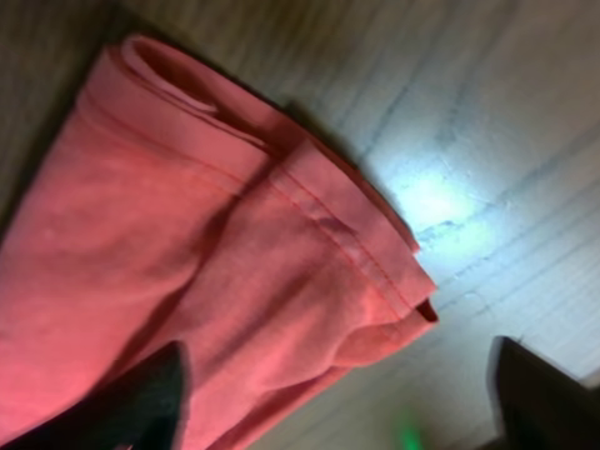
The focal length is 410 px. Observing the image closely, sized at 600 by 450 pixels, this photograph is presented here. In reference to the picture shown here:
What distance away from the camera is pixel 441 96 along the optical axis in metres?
0.135

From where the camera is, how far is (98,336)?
167mm

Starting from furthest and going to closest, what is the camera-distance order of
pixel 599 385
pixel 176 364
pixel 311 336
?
pixel 599 385 > pixel 311 336 > pixel 176 364

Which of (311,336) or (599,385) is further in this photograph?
(599,385)

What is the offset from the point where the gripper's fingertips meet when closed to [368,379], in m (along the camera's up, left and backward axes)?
(-0.049, -0.029, -0.122)

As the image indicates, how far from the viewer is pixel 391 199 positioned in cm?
15.6

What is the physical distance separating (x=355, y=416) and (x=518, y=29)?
211 mm

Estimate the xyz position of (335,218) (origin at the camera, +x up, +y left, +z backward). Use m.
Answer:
(0.002, -0.012, -0.133)

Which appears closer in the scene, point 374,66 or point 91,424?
point 91,424

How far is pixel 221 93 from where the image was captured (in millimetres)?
129

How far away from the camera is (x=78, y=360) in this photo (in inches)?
6.79

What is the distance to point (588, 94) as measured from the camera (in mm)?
135

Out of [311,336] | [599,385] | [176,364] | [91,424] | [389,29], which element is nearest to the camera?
[91,424]

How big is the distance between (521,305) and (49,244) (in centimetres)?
20.4

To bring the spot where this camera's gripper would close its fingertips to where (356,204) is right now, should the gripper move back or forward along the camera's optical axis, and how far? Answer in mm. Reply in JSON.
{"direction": "forward", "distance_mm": 38}

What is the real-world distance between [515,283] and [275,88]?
14.1 cm

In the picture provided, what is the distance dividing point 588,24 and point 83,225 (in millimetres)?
179

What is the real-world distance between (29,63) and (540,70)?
16.2 cm

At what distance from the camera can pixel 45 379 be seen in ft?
0.579

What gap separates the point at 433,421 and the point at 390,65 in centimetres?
21.4

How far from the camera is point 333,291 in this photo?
13.9cm

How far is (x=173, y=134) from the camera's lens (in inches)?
4.86

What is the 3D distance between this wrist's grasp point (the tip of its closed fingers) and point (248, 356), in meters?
0.068

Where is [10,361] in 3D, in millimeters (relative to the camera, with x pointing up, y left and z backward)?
(-54, 114, -171)

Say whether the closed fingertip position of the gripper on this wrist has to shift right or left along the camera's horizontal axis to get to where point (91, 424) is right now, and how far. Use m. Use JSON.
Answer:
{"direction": "left", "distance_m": 0.040}

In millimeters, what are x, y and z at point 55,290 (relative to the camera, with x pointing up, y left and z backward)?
(-24, 88, -154)

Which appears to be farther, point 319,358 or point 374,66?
point 319,358
